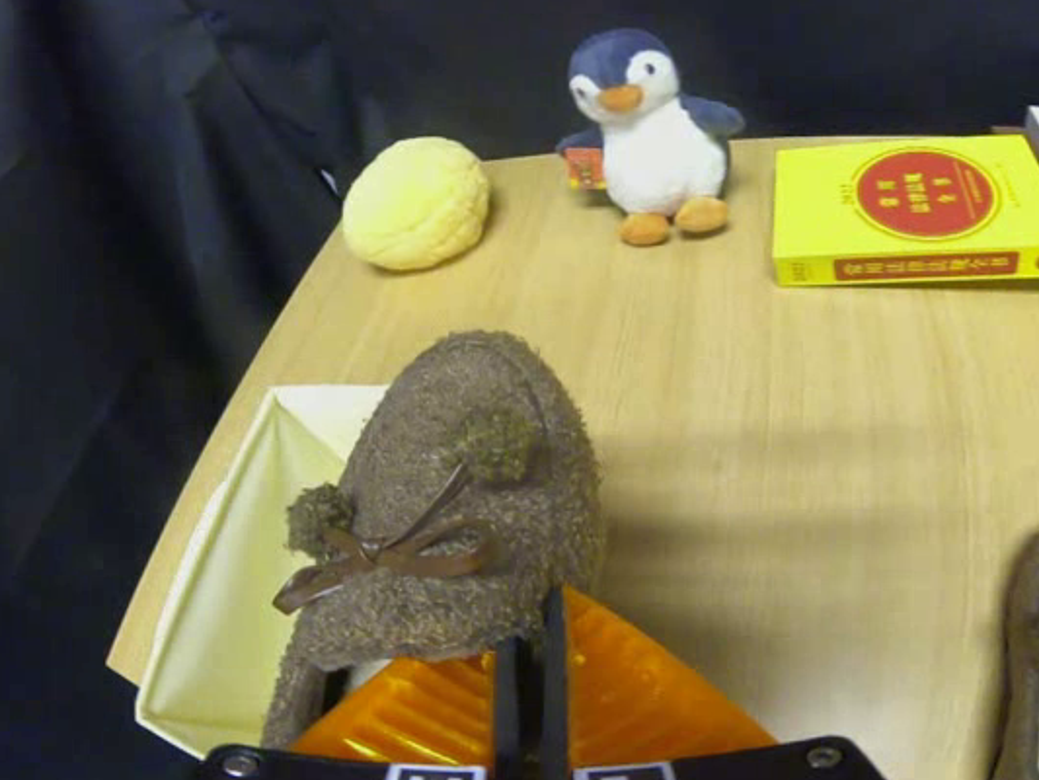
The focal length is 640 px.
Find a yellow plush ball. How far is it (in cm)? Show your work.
Position in the image: (416, 203)
Endpoints: (348, 188), (487, 222)
Size in pixels = sqrt((487 - 348)^2 + (222 - 188)^2) = 143 px
Actual size ≈ 15.5 cm
Distance = focal length * actual size / size in pixels = 640 * 15.5 / 143 = 69.4 cm
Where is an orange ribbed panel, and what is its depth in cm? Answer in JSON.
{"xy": [655, 701], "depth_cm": 9.0}
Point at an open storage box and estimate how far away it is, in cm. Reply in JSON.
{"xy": [236, 564], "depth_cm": 34.7}
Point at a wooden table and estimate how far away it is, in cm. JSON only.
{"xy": [880, 445], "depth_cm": 41.0}
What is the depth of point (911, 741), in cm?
25.7
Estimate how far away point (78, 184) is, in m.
0.800
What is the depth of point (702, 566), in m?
0.393
